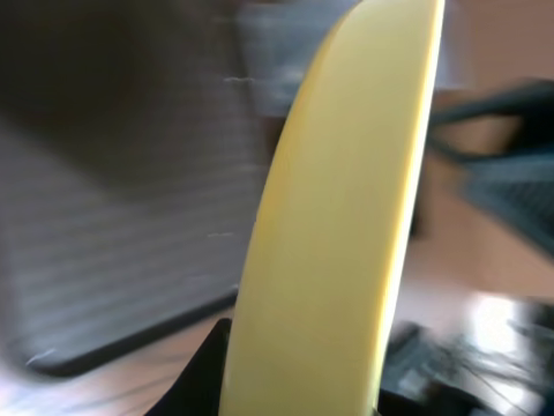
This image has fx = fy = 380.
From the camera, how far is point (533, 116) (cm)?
It's 20.5 cm away.
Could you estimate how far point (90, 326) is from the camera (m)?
Approximately 0.310 m.
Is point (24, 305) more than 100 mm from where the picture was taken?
yes
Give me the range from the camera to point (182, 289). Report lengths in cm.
That's 37.3 cm.
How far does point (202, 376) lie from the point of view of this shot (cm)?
It's about 6.5 cm away.
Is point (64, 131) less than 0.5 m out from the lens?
yes
